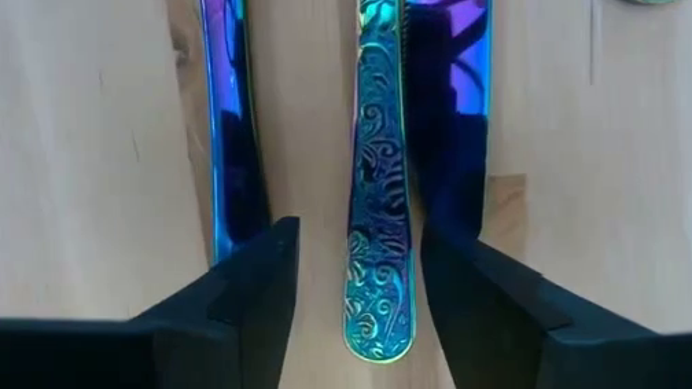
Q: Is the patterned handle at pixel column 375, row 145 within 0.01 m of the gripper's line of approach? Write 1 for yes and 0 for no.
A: 0
